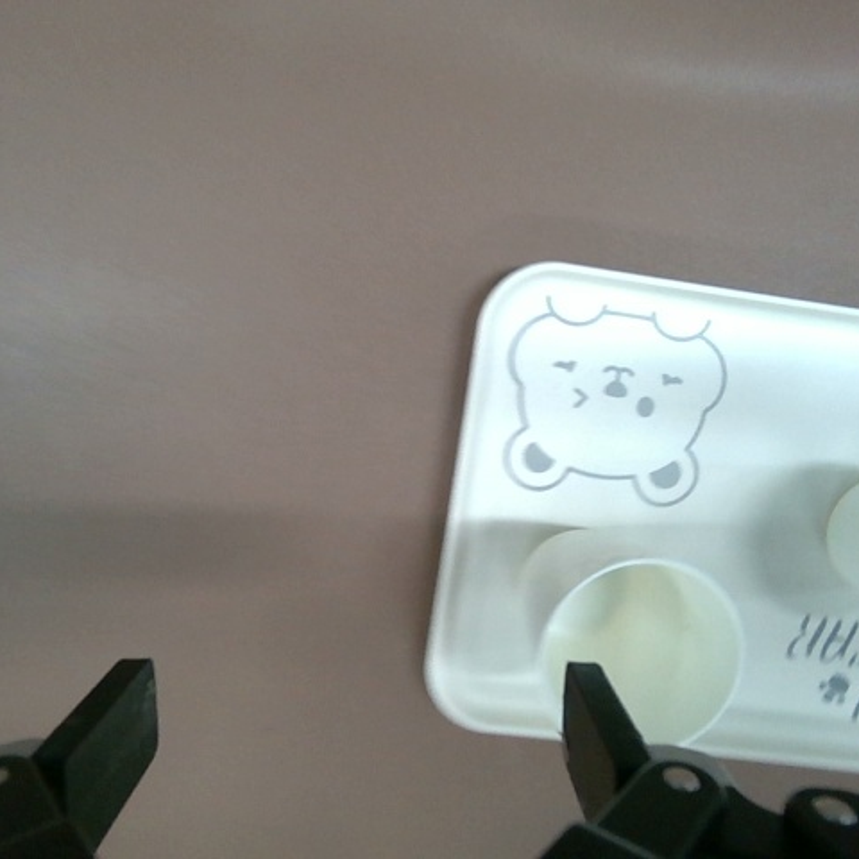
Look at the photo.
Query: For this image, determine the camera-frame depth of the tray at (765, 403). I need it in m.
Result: 0.328 m
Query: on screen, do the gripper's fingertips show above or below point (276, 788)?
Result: above
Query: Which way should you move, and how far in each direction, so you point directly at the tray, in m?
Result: 0.182 m to the right, 0.064 m up
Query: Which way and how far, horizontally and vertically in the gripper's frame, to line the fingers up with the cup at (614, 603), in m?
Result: 0.112 m to the right, 0.033 m down
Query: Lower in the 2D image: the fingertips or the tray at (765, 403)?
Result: the fingertips
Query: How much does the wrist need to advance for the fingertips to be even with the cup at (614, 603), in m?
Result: 0.167 m
